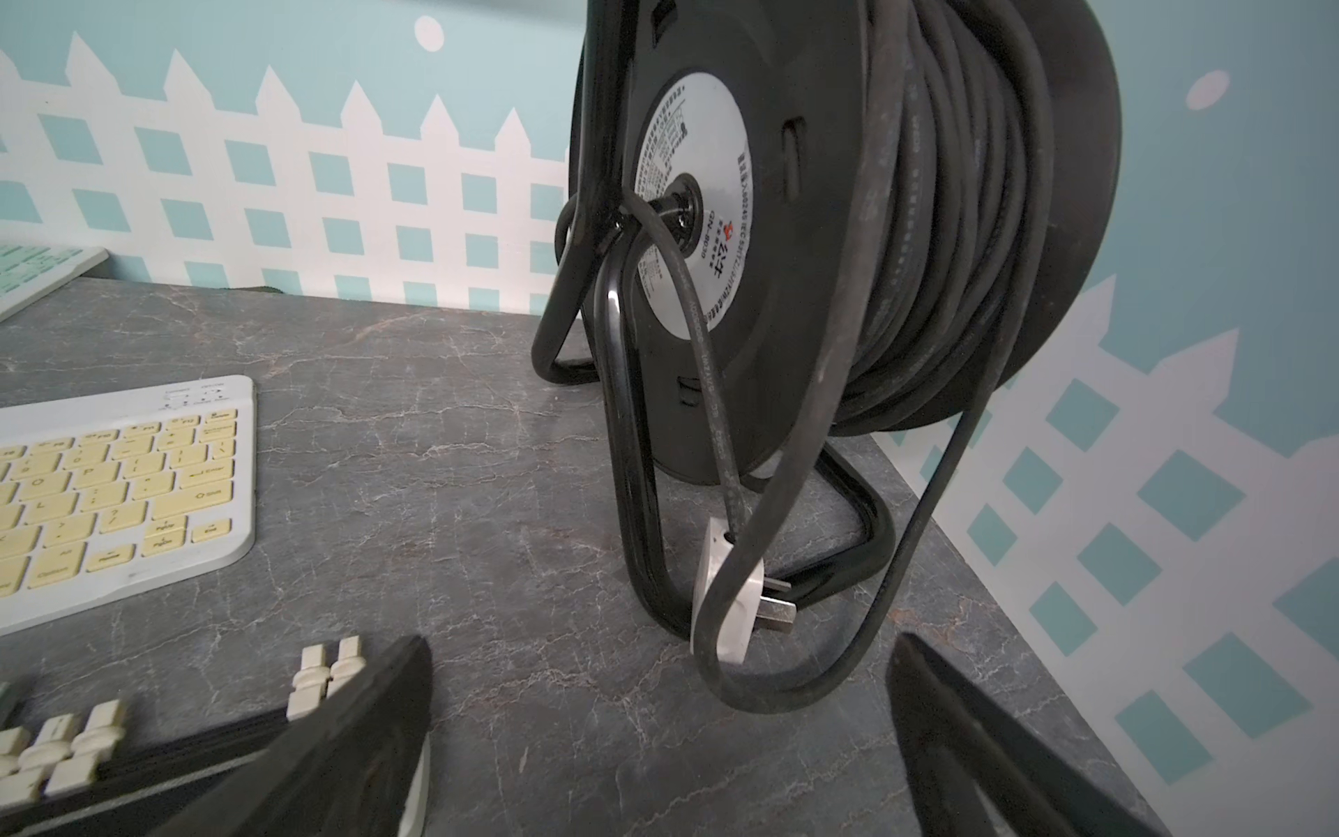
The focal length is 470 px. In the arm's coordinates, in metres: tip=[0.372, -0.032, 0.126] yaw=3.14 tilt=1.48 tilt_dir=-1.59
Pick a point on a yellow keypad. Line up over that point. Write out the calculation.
Yellow keypad: pixel (104, 559)
Going straight down, the gripper lands: below the image
Offset right in the image ≈ -0.232 m
Offset up in the image ≈ 0.085 m
Image right, in the arm's axes = (cos(yaw), sin(yaw)) = (cos(3.14), sin(3.14)) = (-1.000, 0.002)
Image up, in the arm's axes = (-sin(yaw), cos(yaw)) = (-0.002, -1.000)
Move = offset right × image right + offset up × image up = -0.232 × (-1.000, 0.002) + 0.085 × (-0.002, -1.000) = (0.232, -0.085) m
New position = tip + move = (0.372, -0.032) + (0.232, -0.085) = (0.604, -0.117) m
Distance to move = √(0.232² + (-0.085)²) = 0.247 m
Lined up before the move (within 0.02 m)? 0.247 ≥ 0.02, so no
